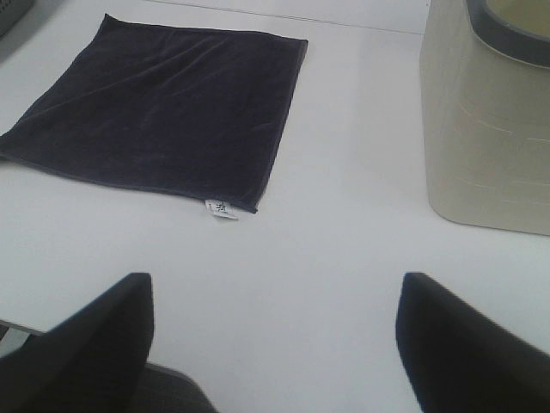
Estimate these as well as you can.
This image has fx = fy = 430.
Where does the beige bin near (485, 47) sit laterally compared with the fingertips?
right: 5.8 in
5 in forward along the gripper axis — would that still leave it short of the beige bin near (485, 47)? (Y/N)
Y
